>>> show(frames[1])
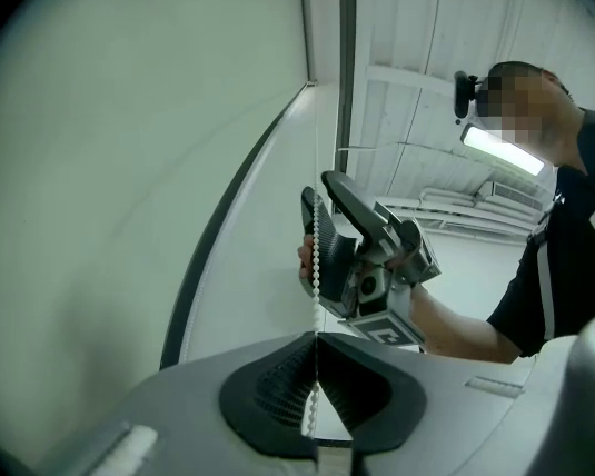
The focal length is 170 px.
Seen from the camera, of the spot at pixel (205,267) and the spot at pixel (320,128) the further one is the spot at pixel (320,128).
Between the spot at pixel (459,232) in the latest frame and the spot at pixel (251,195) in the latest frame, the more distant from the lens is the spot at pixel (459,232) in the latest frame.
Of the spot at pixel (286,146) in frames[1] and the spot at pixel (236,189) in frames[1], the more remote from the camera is the spot at pixel (286,146) in frames[1].
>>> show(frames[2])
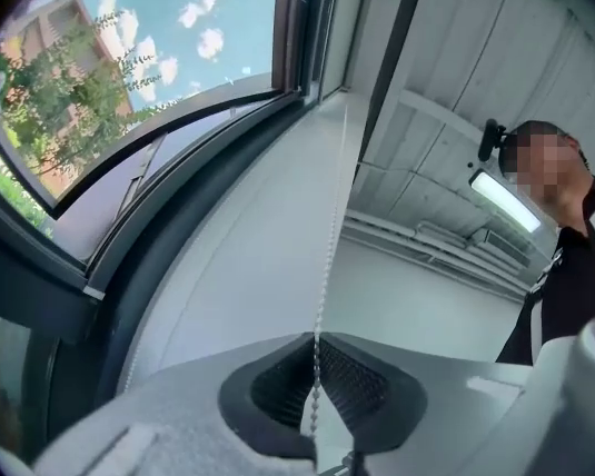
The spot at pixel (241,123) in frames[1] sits 37 centimeters from the camera.
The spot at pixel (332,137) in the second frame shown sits 45 centimeters from the camera.
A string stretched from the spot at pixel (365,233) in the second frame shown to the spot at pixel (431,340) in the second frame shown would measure 162 centimeters.
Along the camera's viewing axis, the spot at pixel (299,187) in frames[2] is 32 centimeters out.
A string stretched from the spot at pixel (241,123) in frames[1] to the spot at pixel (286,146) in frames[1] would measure 15 centimeters.
